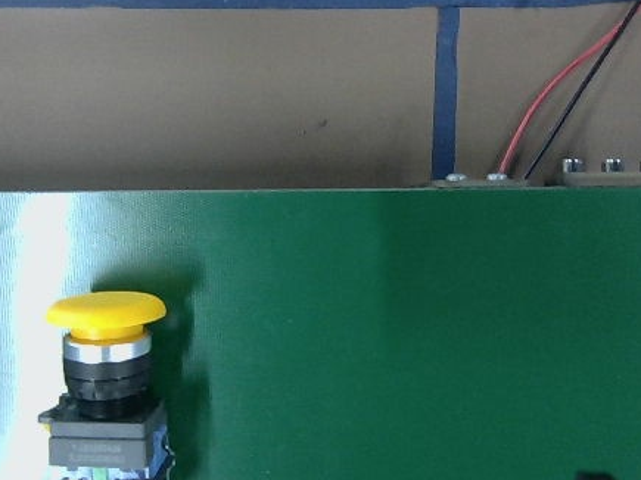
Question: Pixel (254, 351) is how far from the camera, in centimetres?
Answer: roughly 25.1 cm

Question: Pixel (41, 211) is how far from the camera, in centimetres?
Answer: roughly 24.9 cm

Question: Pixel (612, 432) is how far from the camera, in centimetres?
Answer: roughly 24.8 cm

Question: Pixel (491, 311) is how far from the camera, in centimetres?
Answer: roughly 24.8 cm

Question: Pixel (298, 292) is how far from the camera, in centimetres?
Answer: roughly 25.0 cm

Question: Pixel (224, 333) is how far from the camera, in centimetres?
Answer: roughly 25.1 cm

